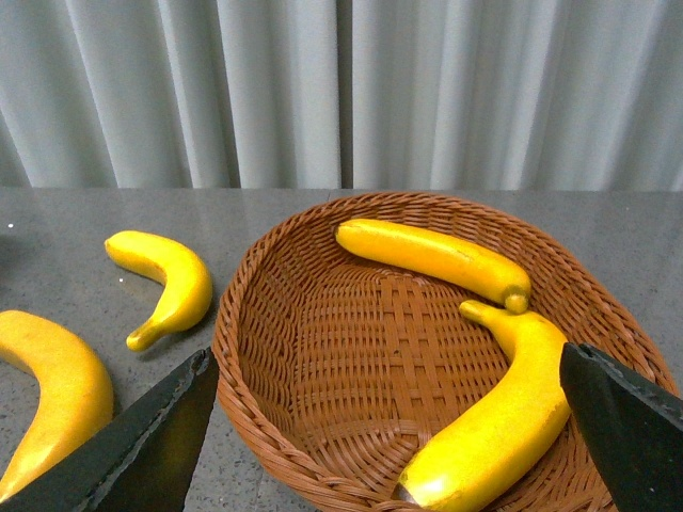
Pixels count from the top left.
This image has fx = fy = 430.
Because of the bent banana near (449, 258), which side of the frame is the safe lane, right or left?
left
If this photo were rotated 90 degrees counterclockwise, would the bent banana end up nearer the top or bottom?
top
